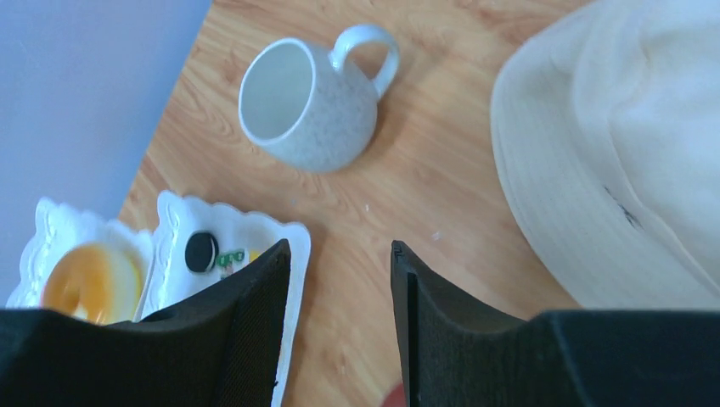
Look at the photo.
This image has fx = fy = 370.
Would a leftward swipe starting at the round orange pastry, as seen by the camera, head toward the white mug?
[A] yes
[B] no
[B] no
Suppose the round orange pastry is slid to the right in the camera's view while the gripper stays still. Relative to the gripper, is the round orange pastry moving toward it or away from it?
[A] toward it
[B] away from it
[A] toward it
